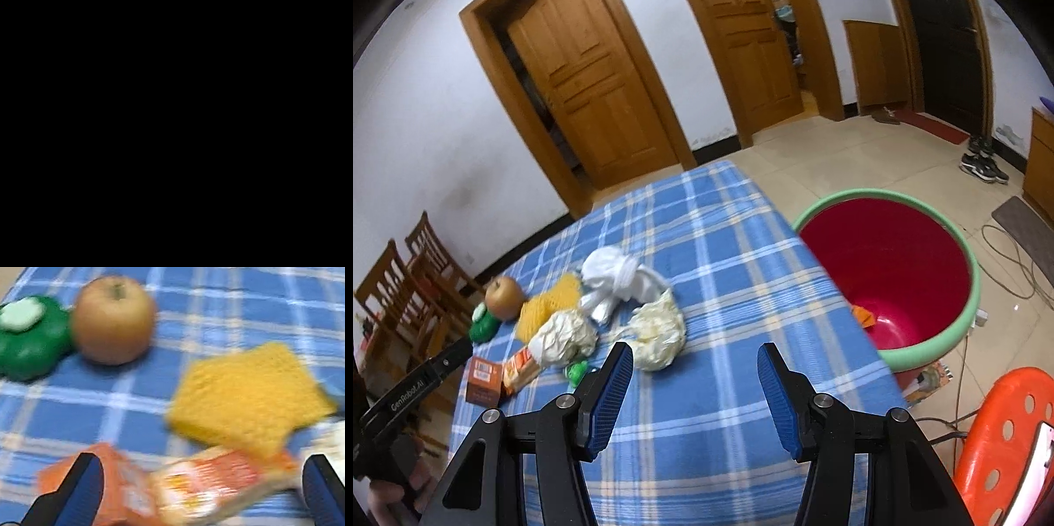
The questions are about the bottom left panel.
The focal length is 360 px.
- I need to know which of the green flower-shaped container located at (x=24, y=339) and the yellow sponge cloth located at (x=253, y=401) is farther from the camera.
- The green flower-shaped container.
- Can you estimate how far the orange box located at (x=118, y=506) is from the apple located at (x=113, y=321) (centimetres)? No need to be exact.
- 14 centimetres.
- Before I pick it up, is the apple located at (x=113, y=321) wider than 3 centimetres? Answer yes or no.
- Yes.
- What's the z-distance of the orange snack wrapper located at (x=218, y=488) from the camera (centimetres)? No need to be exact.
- 19 centimetres.
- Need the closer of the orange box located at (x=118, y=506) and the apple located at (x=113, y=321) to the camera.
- The orange box.
